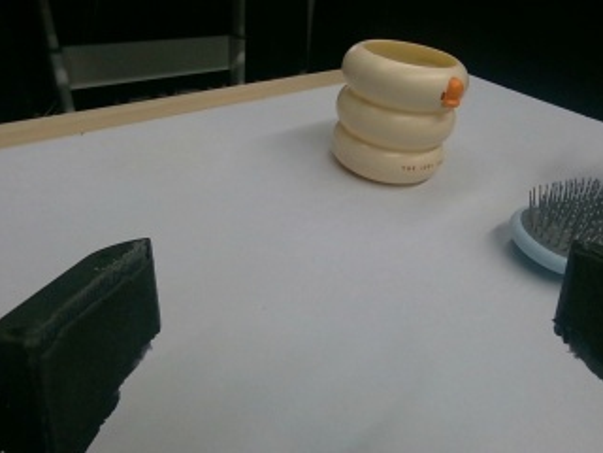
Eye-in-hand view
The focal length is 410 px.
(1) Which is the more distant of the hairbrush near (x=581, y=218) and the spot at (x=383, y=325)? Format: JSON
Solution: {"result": "hairbrush near (x=581, y=218)"}
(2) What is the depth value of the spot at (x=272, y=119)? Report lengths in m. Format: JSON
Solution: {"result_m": 0.435}
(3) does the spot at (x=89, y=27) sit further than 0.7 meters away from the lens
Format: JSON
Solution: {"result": true}
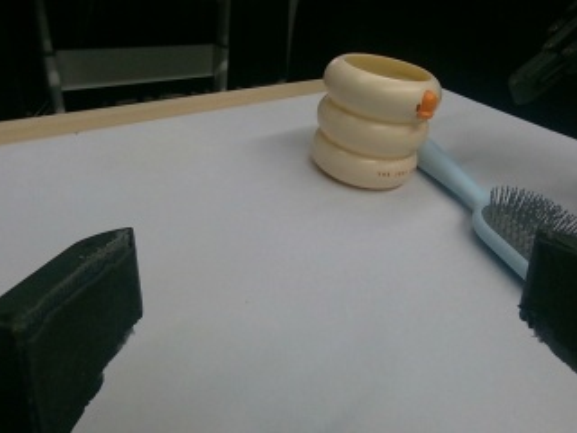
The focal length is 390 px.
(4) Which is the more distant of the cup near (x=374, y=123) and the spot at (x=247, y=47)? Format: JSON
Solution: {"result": "spot at (x=247, y=47)"}
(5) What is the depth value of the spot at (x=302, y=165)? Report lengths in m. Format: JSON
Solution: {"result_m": 0.379}
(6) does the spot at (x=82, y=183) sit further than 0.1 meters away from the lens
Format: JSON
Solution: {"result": true}
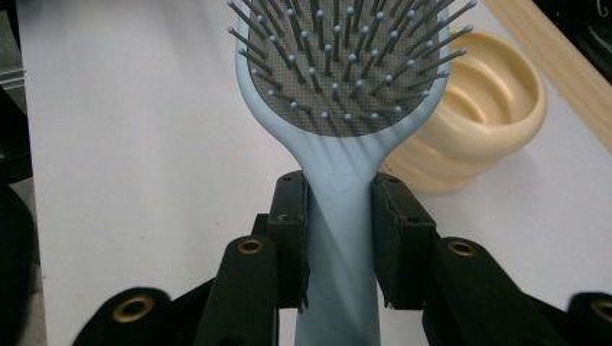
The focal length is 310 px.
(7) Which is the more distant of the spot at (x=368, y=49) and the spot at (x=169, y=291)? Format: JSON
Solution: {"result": "spot at (x=169, y=291)"}
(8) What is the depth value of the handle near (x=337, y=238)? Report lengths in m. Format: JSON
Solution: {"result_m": 0.088}
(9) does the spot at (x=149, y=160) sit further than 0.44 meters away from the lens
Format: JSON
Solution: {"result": false}
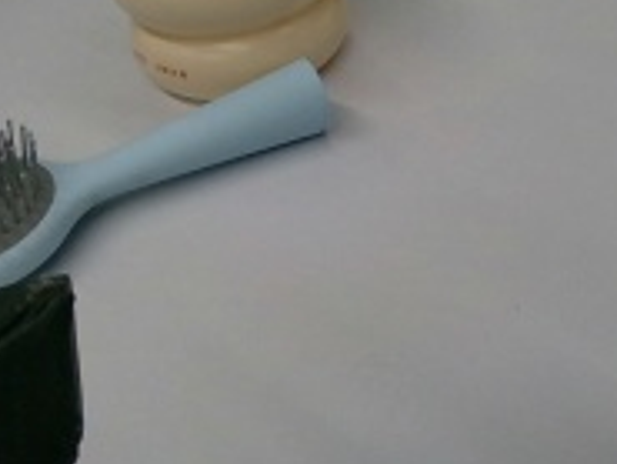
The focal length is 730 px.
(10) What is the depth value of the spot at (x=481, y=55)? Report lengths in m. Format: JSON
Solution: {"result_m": 0.334}
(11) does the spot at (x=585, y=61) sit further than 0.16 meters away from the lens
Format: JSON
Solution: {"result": true}
